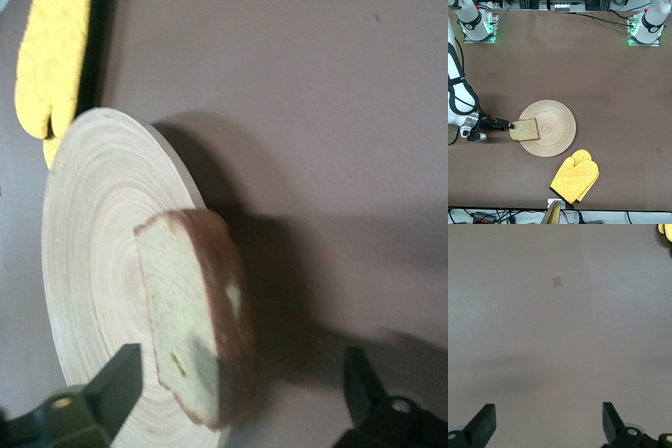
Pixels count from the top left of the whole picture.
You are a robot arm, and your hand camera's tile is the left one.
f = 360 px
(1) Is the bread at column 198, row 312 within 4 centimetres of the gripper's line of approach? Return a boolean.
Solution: True
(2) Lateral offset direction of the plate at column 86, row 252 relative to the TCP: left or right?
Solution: Left
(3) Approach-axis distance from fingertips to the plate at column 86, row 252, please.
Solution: 20.9 centimetres
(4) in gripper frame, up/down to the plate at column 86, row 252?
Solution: 0.8 centimetres up
